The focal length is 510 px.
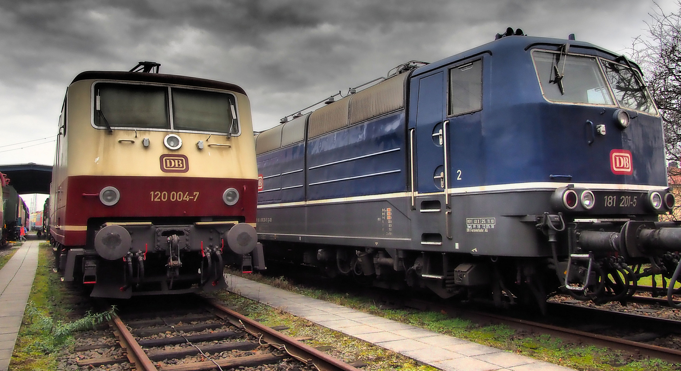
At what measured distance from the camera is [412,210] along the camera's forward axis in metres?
7.43

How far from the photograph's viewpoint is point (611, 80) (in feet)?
21.8

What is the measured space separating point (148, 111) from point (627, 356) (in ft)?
22.9

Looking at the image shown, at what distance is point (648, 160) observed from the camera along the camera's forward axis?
6.57 metres

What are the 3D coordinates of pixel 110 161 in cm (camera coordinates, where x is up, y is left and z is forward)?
(33, 321, 706)

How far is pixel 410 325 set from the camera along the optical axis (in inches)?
279

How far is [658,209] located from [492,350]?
288cm

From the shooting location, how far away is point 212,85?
26.7 ft

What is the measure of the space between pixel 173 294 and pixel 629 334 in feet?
21.1

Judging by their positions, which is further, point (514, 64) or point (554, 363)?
point (514, 64)

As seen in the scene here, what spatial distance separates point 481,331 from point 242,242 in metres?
3.56

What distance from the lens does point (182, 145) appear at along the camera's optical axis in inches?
298

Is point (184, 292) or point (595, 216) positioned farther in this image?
point (184, 292)

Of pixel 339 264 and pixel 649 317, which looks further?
pixel 339 264

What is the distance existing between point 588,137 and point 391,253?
3.29 metres

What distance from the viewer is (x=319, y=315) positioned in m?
7.75

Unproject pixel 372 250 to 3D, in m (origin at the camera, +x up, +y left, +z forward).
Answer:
(-1.10, -0.55, 8.55)

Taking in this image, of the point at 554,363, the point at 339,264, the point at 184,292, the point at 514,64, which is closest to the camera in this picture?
the point at 554,363

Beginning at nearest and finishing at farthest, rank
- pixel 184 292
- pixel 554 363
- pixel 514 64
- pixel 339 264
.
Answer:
1. pixel 554 363
2. pixel 514 64
3. pixel 184 292
4. pixel 339 264

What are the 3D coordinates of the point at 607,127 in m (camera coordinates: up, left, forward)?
(0.71, -3.28, 6.21)

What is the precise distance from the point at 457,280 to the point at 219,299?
15.1ft

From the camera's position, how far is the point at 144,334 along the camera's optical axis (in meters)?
6.45

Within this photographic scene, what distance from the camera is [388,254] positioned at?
828 centimetres
